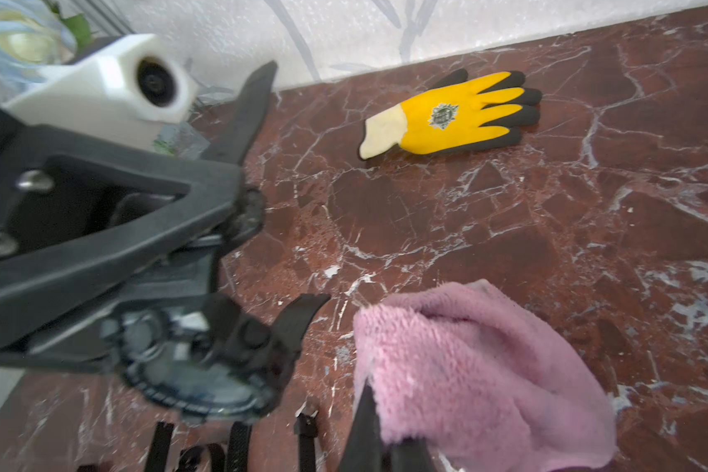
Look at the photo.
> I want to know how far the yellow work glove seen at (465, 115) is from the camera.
0.367 m, roughly.
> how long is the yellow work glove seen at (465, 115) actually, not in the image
around 0.228 m
